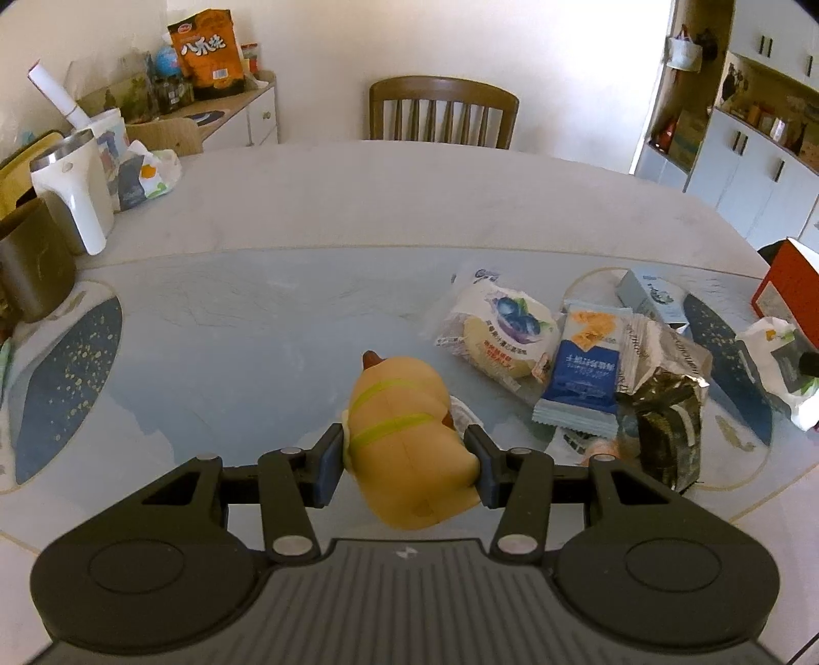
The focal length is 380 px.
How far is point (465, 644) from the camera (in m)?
0.038
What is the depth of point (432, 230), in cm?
37.2
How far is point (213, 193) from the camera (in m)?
0.418
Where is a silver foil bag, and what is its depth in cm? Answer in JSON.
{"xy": [661, 389], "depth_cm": 20.1}
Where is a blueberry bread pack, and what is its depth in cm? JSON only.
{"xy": [499, 333], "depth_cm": 22.3}
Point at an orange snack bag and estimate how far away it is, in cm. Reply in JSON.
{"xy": [210, 51], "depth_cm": 66.6}
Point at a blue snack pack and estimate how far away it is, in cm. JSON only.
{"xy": [584, 379], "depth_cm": 21.1}
